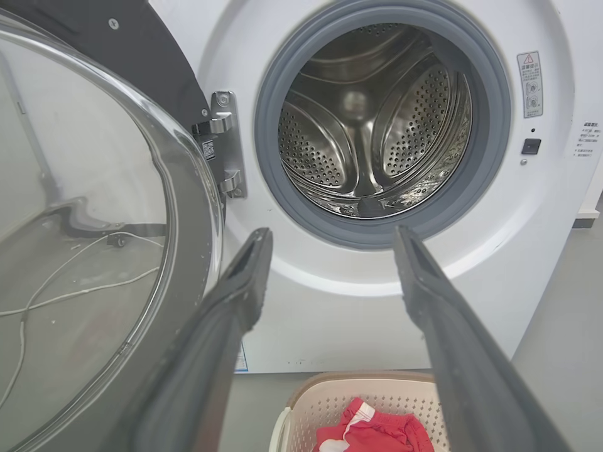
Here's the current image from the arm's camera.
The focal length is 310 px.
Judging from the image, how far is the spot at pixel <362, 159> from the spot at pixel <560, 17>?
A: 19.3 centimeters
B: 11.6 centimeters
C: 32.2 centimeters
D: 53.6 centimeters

D

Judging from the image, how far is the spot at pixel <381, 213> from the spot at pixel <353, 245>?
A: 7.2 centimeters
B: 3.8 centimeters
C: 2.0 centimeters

A

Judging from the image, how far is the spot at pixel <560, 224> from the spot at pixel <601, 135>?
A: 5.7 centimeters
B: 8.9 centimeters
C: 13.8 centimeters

C

